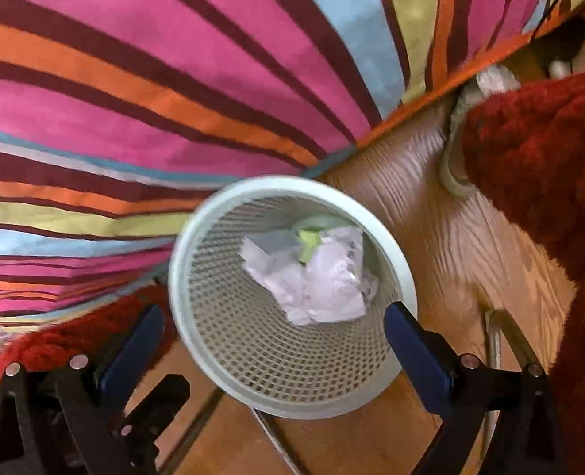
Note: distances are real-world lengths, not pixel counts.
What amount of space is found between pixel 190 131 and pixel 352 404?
266mm

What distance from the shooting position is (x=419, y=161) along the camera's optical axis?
38.4 cm

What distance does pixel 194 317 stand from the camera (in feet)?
0.984

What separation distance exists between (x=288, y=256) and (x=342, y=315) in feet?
0.354

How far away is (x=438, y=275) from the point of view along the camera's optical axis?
39.8 cm

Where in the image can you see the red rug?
[559,166]

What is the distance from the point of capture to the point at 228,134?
16.2 cm

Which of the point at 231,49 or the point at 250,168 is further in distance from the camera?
the point at 250,168

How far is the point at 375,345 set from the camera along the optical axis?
0.272 m

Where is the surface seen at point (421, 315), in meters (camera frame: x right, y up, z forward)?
(0.222, -0.133, 0.413)

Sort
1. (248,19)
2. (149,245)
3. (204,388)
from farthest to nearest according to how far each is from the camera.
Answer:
(204,388), (149,245), (248,19)

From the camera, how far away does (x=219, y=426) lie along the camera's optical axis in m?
0.595

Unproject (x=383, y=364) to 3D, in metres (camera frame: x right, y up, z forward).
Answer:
(0.086, -0.118, 0.222)

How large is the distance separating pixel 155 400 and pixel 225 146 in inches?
6.31

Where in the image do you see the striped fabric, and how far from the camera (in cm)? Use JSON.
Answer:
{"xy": [138, 69], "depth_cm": 8.6}

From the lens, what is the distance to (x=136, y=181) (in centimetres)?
15.7

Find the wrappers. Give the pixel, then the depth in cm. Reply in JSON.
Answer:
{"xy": [315, 279], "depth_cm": 33.9}

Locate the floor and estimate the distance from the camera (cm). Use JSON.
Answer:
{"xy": [439, 211], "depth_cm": 38.5}

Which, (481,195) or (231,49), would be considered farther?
(481,195)

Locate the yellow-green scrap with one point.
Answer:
[309,246]

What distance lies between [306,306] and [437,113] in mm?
360

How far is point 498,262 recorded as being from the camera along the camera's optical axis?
14.14 inches
